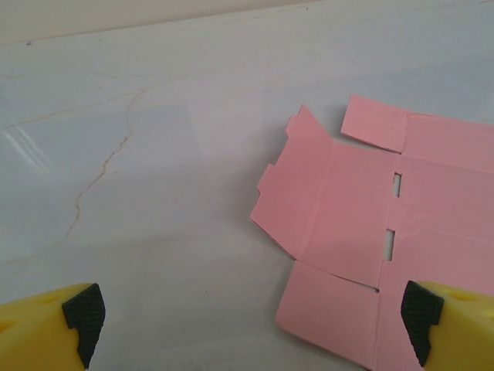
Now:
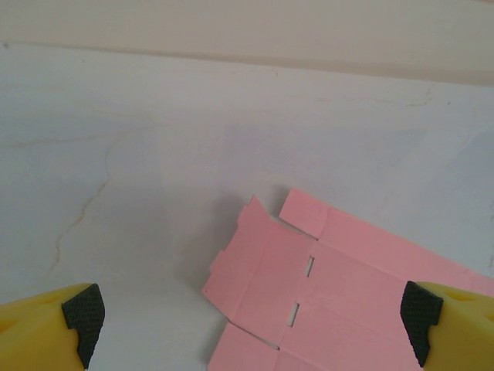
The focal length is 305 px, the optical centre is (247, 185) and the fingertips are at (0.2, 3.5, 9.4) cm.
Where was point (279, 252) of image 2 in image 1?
[350, 173]
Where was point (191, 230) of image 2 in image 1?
[232, 166]
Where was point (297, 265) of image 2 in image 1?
[380, 186]
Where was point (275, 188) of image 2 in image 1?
[331, 110]
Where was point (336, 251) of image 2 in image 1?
[430, 162]
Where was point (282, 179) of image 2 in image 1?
[337, 99]
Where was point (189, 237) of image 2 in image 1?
[231, 173]
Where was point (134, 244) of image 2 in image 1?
[166, 190]
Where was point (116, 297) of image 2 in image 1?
[151, 247]
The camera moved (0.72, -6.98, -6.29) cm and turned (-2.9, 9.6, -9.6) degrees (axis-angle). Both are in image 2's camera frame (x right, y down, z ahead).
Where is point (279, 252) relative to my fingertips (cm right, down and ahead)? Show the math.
Same point in image 1: (350, 173)
Lens distortion: small
Without the rotation = (350, 173) rotated by (2.9, -9.6, 9.6) degrees = (298, 171)
Parallax in y = 171 - 252 = -81 px
Pixels from centre = 171 - 185 = -14 px
Depth = (focal length · move down - pixels from centre · move ahead) / parallax = (305 · (-6.98) - (-14) · (-6.29)) / (-81) = (-2128.9 - 88.06) / (-81) = -2216.96 / (-81) = 27.4 cm
Right of the camera = (x - centre x) · depth / focal length = (279 - 247) · 27.4 / 305 = 2.9 cm
Down from the camera = (y - centre y) · depth / focal length = (252 - 185) · 27.4 / 305 = 6.0 cm
From the fingertips = (right, down, depth) - fingertips = (2.9, 6.0, 27.4) - (0.2, 3.5, 9.4) = (2.7, 2.5, 18.0) cm
Would closing now pinch that exact spot? no
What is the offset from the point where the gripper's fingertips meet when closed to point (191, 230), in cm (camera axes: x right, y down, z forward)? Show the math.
Same point in image 1: (232, 166)
Lens distortion: small
Without the rotation = (232, 166) rotated by (2.9, -9.6, 9.6) degrees = (185, 143)
Parallax in y = 143 - 230 = -87 px
Pixels from centre = 143 - 185 = -42 px
Depth = (focal length · move down - pixels from centre · move ahead) / parallax = (305 · (-6.98) - (-42) · (-6.29)) / (-87) = (-2128.9 - 264.18) / (-87) = -2393.08 / (-87) = 27.5 cm
Right of the camera = (x - centre x) · depth / focal length = (191 - 247) · 27.5 / 305 = -5.0 cm
Down from the camera = (y - centre y) · depth / focal length = (230 - 185) · 27.5 / 305 = 4.1 cm
From the fingertips = (right, down, depth) - fingertips = (-5.0, 4.1, 27.5) - (0.2, 3.5, 9.4) = (-5.2, 0.6, 18.1) cm
Would closing now pinch that exact spot? no
